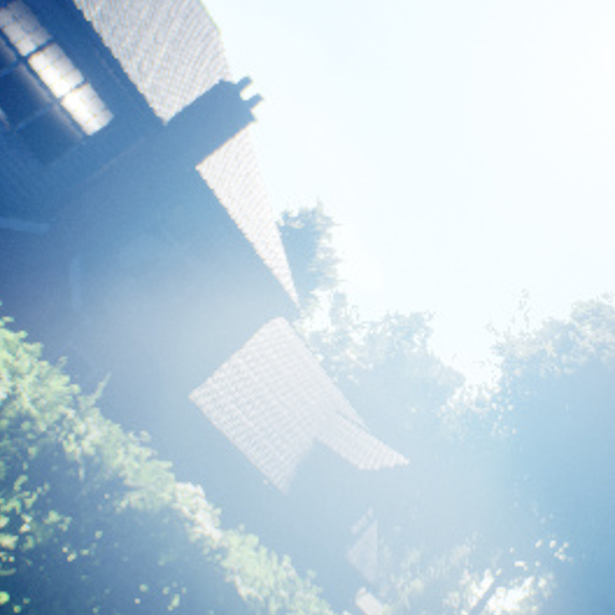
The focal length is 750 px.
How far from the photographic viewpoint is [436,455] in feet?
206

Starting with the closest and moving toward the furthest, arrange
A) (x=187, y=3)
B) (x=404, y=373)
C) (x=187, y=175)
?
(x=187, y=175), (x=187, y=3), (x=404, y=373)

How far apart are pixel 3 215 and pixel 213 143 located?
4.42m

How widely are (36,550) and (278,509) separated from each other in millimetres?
14738

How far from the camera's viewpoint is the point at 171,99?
17796 millimetres

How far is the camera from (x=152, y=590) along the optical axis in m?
8.52

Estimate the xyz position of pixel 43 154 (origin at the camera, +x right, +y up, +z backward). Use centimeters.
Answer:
(-970, 594, -3149)

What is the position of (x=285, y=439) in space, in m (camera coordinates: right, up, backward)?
(-0.42, -3.91, -23.06)

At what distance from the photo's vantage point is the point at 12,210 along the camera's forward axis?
620 inches

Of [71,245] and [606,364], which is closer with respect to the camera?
[71,245]

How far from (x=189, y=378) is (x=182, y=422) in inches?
45.3

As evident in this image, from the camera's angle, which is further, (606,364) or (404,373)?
(404,373)

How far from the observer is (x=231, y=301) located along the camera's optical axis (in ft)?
63.7

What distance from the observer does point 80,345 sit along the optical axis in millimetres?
17792

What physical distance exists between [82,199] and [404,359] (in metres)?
56.1

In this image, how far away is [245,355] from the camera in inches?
897

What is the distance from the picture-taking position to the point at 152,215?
1776 cm

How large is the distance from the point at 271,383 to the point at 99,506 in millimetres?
15841

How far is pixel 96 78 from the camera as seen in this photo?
53.6ft

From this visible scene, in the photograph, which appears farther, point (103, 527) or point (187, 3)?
point (187, 3)

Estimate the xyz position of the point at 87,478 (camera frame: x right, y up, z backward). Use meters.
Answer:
(-1.90, -1.55, -7.47)

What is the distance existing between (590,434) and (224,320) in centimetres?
3179

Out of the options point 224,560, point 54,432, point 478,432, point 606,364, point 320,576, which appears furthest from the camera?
point 478,432
